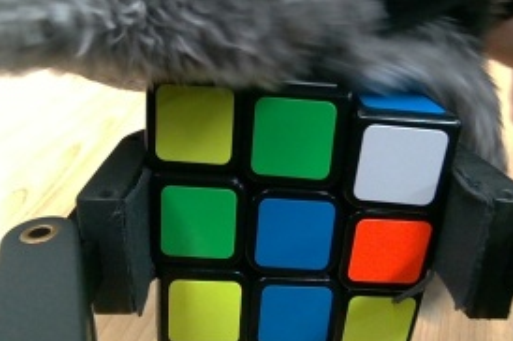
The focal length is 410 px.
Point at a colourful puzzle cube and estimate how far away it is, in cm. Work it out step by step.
Pixel: (296, 225)
Edge pixels: (152, 216), (440, 216)
Apparent size = 440 - 152 = 288 px
Physical size ≈ 5.8 cm
Depth = focal length · physical size / apparent size = 410 · 5.8 / 288 = 8.3 cm
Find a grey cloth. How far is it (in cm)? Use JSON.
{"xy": [128, 0], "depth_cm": 7.7}
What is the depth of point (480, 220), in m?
0.069
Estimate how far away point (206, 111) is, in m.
0.079
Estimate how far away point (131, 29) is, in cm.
7.8
